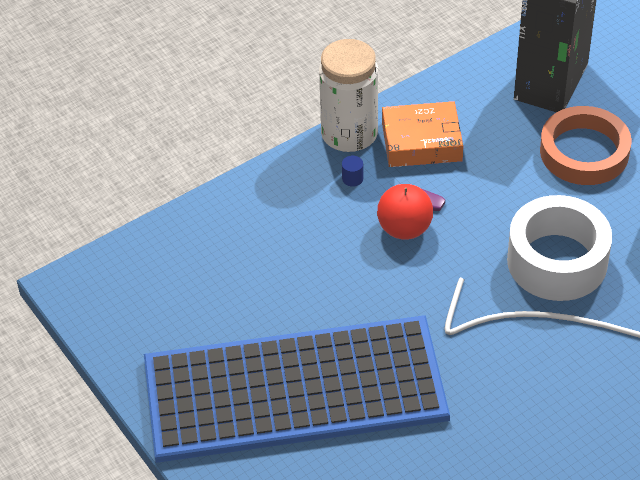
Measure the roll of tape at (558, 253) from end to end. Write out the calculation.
Physical size ≈ 11.7 cm
Edge pixels: (553, 299), (565, 196)
Size in the image = √((565 - 553)² + (299 - 196)²) = 104 px
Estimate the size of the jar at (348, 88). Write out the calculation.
Physical size ≈ 13.4 cm
Edge pixels: (348, 39), (348, 151)
Size in the image = 151 - 39 = 112 px
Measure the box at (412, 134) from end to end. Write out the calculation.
Physical size ≈ 8.8 cm
Edge pixels: (384, 137), (460, 131)
Size in the image = √((460 - 384)² + (137 - 131)²) = 76 px
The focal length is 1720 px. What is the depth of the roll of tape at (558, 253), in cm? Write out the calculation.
Depth = focal length × physical size / size in the image = 1720 × 11.7 / 104 = 193.5 cm
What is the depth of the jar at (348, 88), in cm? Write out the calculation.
Depth = focal length × physical size / size in the image = 1720 × 13.4 / 112 = 205.8 cm
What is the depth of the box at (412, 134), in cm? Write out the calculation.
Depth = focal length × physical size / size in the image = 1720 × 8.8 / 76 = 199.2 cm
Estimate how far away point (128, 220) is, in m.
2.976
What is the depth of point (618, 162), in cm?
194.8
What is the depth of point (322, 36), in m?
3.261
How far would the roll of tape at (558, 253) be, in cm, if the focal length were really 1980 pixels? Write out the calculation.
Depth = focal length × physical size / size in the image = 1980 × 11.7 / 104 = 222.8 cm
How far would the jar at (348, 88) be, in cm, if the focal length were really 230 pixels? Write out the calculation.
Depth = focal length × physical size / size in the image = 230 × 13.4 / 112 = 27.5 cm
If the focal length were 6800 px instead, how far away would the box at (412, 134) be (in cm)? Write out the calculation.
Depth = focal length × physical size / size in the image = 6800 × 8.8 / 76 = 787.4 cm
